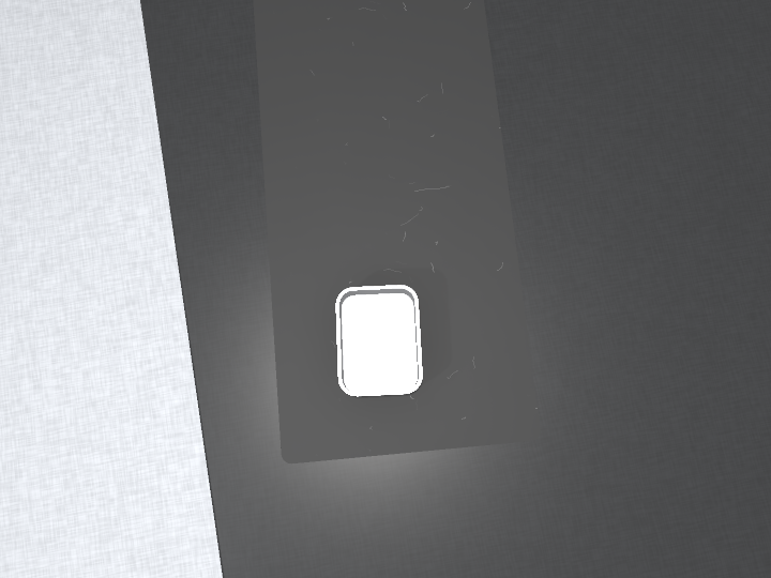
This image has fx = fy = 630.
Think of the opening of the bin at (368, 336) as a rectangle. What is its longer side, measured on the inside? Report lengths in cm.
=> 8.4 cm
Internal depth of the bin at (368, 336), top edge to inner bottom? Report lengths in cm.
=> 2.4 cm
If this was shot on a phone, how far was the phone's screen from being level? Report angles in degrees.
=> 10 deg
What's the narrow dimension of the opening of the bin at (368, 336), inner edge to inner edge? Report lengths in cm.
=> 6.3 cm
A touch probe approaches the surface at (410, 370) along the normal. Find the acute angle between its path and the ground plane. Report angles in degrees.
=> 89 deg
